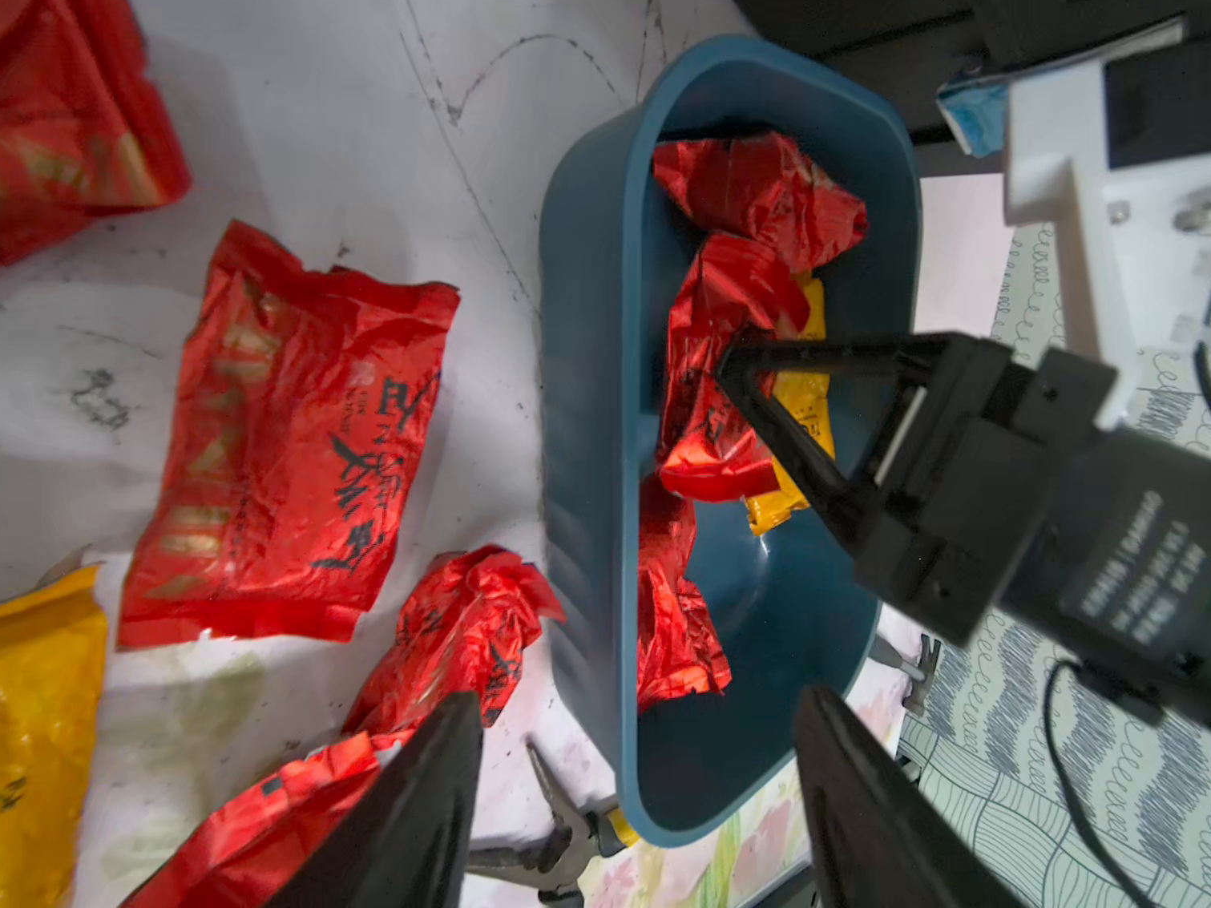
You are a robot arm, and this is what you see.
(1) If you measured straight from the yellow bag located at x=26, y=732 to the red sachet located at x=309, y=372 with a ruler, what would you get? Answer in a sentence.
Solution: Between the yellow bag located at x=26, y=732 and the red sachet located at x=309, y=372, the distance is 0.080 meters.
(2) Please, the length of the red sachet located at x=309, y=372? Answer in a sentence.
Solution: The actual length of the red sachet located at x=309, y=372 is close to 0.086 meters.
